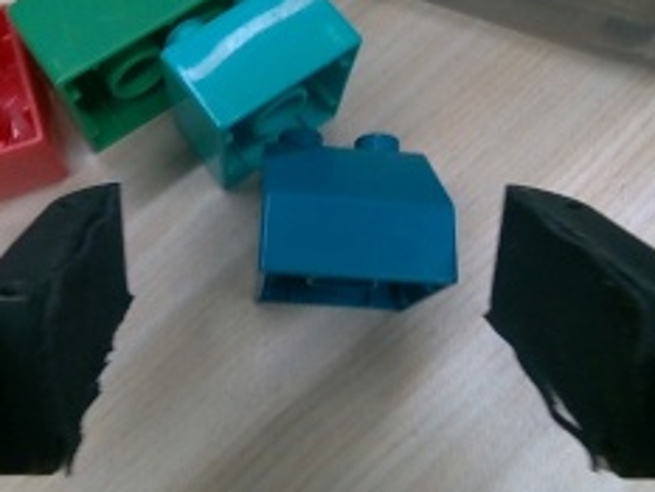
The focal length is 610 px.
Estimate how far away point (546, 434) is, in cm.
11.9
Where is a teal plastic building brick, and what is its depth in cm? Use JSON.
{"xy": [257, 63], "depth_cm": 10.8}
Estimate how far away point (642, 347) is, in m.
0.064
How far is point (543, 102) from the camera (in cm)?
14.1
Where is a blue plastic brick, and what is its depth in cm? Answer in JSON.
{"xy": [361, 215], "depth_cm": 9.9}
